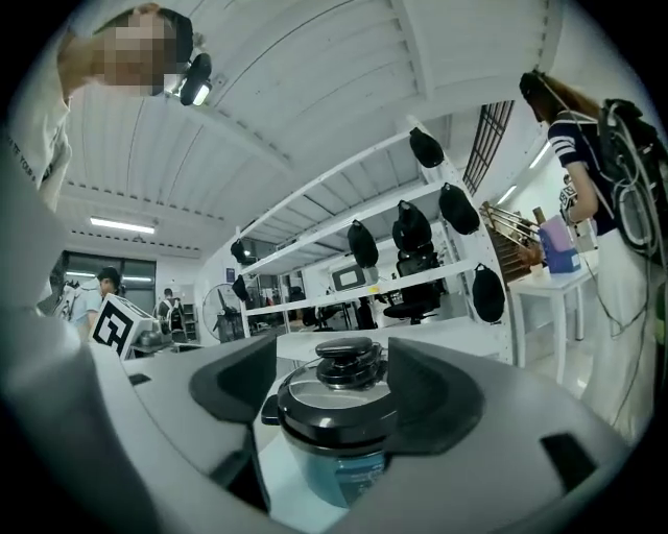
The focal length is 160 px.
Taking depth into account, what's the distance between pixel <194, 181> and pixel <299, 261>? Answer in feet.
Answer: Approximately 6.7 ft.
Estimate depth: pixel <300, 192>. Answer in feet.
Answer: Approximately 3.9 ft.
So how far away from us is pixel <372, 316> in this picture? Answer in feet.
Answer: Approximately 8.0 ft.
